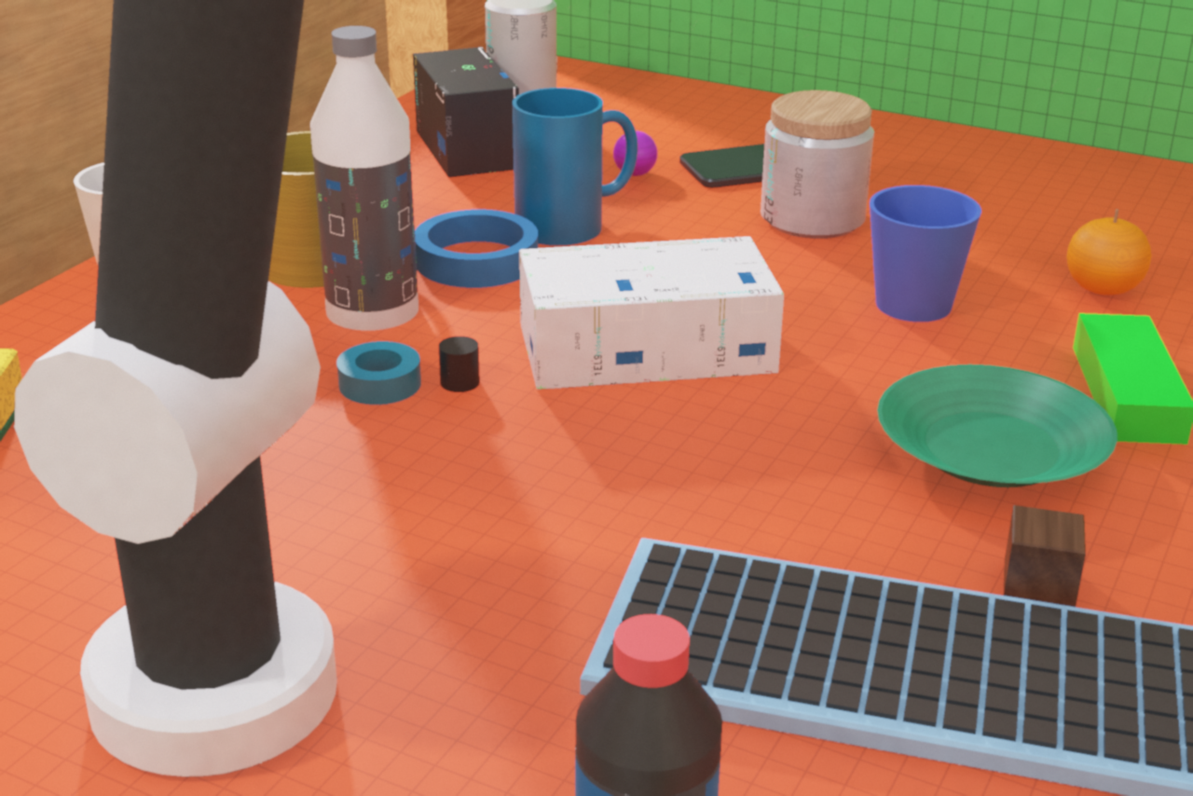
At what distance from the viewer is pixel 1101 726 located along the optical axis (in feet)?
2.573

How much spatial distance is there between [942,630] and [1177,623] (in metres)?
0.140

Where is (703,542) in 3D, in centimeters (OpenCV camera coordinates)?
(6.3, 8.5, 94.3)

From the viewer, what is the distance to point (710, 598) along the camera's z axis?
2.844 ft

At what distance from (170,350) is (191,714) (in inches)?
7.36

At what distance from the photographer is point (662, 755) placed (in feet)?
2.083

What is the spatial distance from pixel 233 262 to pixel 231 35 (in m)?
0.101

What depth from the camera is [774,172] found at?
51.66 inches

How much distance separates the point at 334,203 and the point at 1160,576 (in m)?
0.600

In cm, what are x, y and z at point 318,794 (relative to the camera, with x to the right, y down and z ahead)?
(-13.2, 18.7, 75.9)

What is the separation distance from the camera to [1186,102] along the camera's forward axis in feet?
4.781

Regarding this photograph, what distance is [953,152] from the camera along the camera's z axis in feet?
4.920

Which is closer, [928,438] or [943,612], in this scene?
[943,612]

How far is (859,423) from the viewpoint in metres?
1.064

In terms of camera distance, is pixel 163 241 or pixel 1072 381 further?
pixel 1072 381

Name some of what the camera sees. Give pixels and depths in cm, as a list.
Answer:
- cup (920, 253): 115.7 cm
- jar (816, 164): 128.7 cm

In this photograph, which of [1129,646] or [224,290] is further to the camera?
[1129,646]

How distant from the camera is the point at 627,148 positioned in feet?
4.377
